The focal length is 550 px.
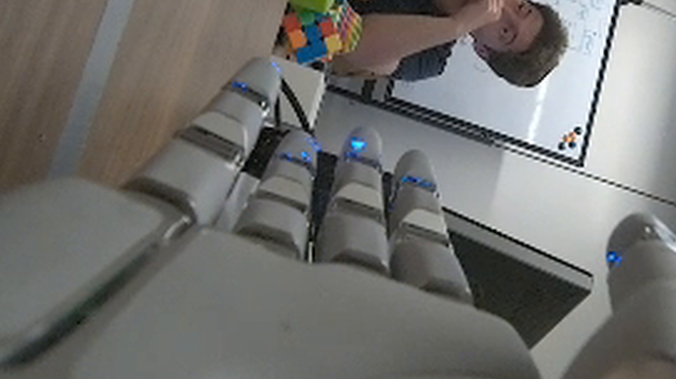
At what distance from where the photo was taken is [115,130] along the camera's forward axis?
0.880ft

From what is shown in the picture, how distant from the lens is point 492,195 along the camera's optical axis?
2238 mm

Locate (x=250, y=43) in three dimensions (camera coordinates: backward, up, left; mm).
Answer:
(-425, 100, 60)

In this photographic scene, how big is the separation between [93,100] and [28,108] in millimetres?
38

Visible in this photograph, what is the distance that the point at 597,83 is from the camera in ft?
6.556

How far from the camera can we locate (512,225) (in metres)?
2.240

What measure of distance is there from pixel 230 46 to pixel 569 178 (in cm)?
212.0

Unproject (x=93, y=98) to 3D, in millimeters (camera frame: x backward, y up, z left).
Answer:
(-240, 34, 90)

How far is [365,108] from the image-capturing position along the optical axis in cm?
217.3

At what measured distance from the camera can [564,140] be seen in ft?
6.569

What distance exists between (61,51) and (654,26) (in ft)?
8.389

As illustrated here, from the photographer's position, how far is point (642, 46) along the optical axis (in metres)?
2.187

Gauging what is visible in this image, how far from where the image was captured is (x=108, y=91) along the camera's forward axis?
9.87 inches

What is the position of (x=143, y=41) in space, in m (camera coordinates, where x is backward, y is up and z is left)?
(-0.266, 0.062, 0.082)

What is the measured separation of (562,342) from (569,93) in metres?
0.981

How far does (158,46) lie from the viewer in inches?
11.06
